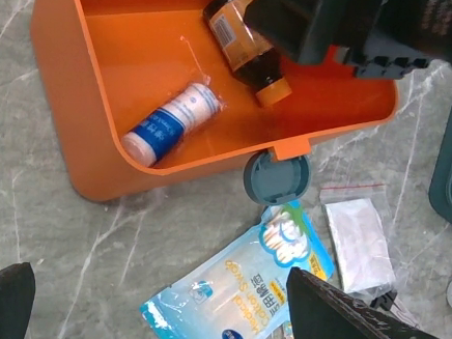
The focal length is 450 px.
In order to align with the blue packet at pixel x=213, y=316, should the arm translate left or right?
Right
How deep is the blue packet at pixel x=213, y=316 relative to the fingertips, in the gripper's pointing direction? Round it.
9 cm
